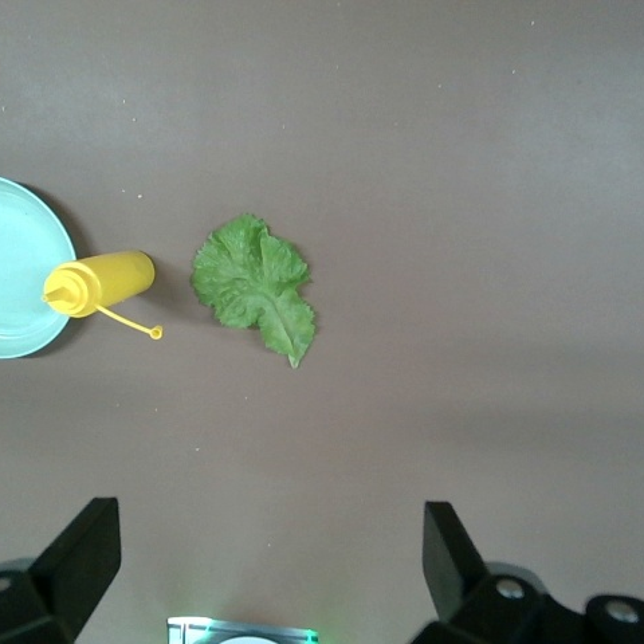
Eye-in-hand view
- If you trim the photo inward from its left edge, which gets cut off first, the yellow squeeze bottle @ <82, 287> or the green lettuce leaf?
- the yellow squeeze bottle
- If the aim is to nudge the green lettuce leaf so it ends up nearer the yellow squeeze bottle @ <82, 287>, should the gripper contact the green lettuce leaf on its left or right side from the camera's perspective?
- right
